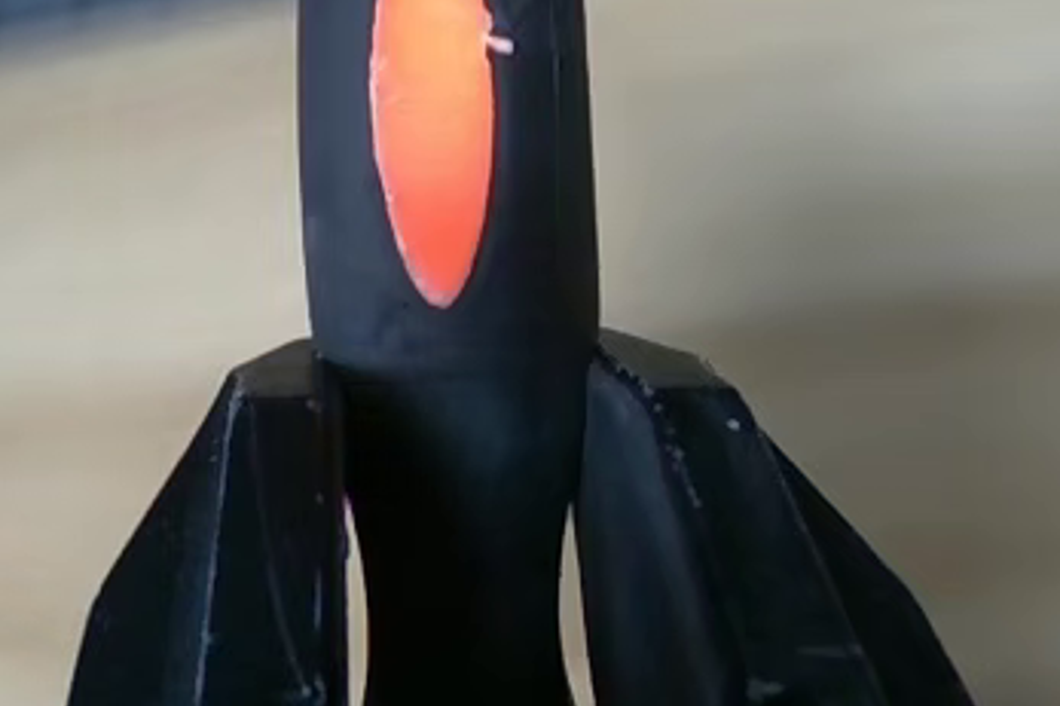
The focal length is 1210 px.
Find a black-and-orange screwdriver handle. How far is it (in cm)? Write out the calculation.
Pixel: (447, 111)
Edge pixels: (311, 314), (598, 299)
Size in pixels = √((598 − 311)² + (314 − 299)²) = 287 px
Real size ≈ 2.2 cm
Distance = focal length × real size ÷ size in pixels = 1210 × 2.2 ÷ 287 = 9.3 cm
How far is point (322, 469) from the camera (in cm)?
7.9
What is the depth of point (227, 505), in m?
0.08
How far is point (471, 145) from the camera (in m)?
0.09
